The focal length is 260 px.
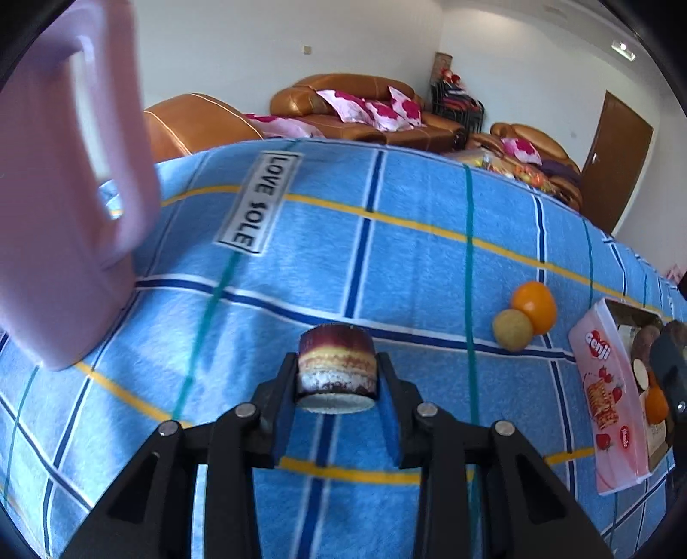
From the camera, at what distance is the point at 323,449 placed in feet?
0.34

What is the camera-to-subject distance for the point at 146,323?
0.14 m

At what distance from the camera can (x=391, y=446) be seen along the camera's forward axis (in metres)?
0.07

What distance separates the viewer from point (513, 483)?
42 millimetres

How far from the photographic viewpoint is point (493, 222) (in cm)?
17.8

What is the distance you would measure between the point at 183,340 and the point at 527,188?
12.03 inches

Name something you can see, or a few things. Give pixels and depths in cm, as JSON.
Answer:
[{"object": "blue-checked counter", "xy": [430, 267], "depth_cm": 16.6}, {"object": "layered cake-like cylinder", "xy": [336, 366], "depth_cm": 9.6}]

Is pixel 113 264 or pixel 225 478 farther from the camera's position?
pixel 113 264

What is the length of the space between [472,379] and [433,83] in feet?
13.55

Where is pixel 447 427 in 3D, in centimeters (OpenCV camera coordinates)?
(3.5, 4.2, 7.0)

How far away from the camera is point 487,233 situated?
0.18m

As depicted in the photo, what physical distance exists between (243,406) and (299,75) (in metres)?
2.58

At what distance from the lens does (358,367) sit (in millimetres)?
97

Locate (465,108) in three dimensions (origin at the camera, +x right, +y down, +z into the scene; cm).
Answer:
(166.7, -239.1, 244.3)

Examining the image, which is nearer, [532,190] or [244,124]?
[532,190]

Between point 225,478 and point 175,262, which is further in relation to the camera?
point 175,262

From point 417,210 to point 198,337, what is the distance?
0.17 m

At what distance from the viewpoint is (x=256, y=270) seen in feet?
0.51
